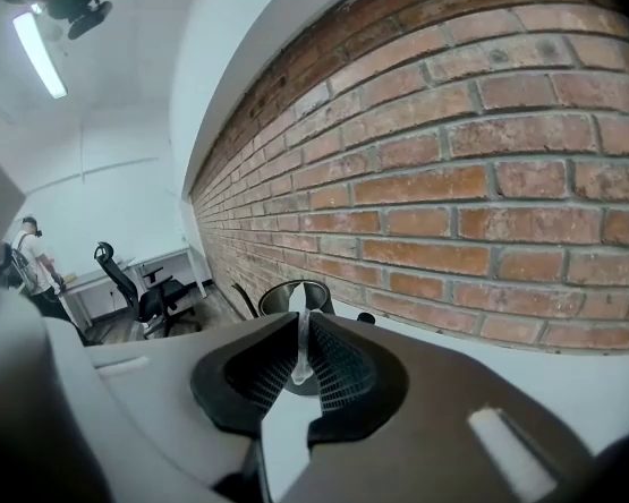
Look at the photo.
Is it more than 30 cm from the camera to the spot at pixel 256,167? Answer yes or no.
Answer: yes
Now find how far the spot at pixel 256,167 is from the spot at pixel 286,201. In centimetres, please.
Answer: 20.3 cm
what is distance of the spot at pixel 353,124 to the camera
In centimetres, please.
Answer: 26.4 cm
